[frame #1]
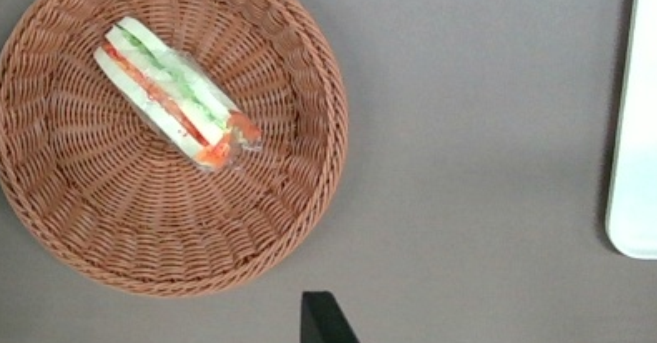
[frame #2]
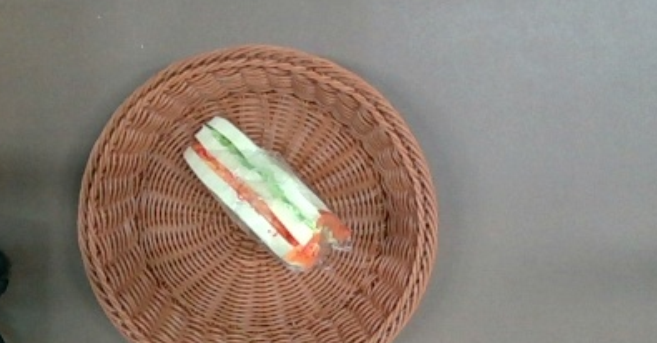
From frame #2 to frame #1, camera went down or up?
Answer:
down
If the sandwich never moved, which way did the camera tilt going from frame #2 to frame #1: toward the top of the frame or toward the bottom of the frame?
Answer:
toward the bottom of the frame
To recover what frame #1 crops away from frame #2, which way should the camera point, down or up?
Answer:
up
